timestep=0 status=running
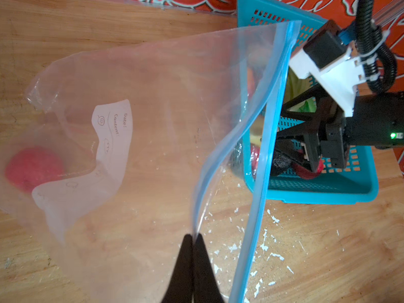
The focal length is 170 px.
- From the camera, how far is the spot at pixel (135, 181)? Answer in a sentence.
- The distance from the camera to the spot at pixel (135, 181) is 29.3 centimetres.
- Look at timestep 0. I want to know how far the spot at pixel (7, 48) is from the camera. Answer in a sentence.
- The z-distance from the camera to the spot at pixel (7, 48) is 26.6 centimetres.
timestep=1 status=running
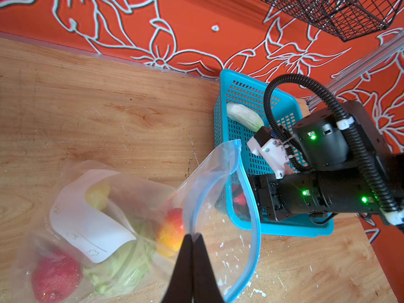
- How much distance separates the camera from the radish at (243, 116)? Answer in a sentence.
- The z-distance from the camera to the radish at (243, 116) is 49.4 centimetres.
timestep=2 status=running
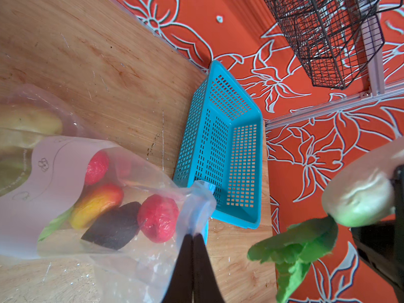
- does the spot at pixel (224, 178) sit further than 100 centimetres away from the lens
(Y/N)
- N
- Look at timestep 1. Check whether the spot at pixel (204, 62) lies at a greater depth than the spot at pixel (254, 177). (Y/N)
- Y
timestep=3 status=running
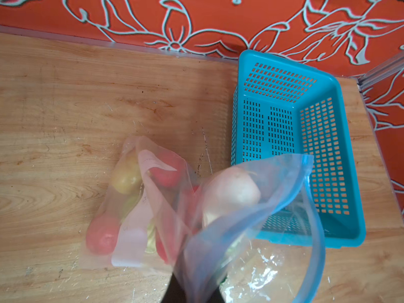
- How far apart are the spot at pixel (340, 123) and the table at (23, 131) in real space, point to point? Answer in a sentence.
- Going straight from the spot at pixel (340, 123) to the table at (23, 131) covers 66.5 centimetres.
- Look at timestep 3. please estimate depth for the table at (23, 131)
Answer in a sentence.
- The z-distance from the camera to the table at (23, 131) is 30.9 centimetres.
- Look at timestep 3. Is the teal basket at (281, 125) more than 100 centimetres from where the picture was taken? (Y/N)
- N
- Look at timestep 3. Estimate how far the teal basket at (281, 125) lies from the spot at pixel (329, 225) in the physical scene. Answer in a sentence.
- The spot at pixel (329, 225) and the teal basket at (281, 125) sit about 23.8 centimetres from each other.
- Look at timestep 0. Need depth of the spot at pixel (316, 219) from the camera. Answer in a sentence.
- Along the camera's viewing axis, the spot at pixel (316, 219) is 39.6 centimetres out.
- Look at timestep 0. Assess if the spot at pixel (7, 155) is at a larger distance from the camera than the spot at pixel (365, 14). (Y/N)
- Y
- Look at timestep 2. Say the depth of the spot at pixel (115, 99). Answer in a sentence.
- As far as I can tell, the spot at pixel (115, 99) is 33.6 centimetres from the camera.
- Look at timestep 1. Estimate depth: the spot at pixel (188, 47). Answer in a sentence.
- The spot at pixel (188, 47) appears at a camera distance of 47.2 centimetres.
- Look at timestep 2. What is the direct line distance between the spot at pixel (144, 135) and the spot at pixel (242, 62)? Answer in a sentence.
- The real-world distance between the spot at pixel (144, 135) and the spot at pixel (242, 62) is approximately 40.1 centimetres.
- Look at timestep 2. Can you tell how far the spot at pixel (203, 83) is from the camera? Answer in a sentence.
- In camera coordinates, the spot at pixel (203, 83) has a depth of 44.0 centimetres.
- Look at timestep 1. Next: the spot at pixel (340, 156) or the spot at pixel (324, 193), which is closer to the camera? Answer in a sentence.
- Between the spot at pixel (324, 193) and the spot at pixel (340, 156), the nearer to the camera turns out to be the spot at pixel (340, 156).
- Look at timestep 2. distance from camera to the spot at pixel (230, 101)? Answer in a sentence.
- The distance between the lens and the spot at pixel (230, 101) is 54.1 centimetres.
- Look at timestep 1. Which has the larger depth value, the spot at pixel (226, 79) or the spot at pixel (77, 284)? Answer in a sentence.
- Between the spot at pixel (226, 79) and the spot at pixel (77, 284), the object deeper in the scene is the spot at pixel (226, 79).
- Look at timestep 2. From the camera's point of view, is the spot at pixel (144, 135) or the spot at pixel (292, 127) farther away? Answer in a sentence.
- Looking at the spot at pixel (292, 127) and the spot at pixel (144, 135), the one further back is the spot at pixel (292, 127).
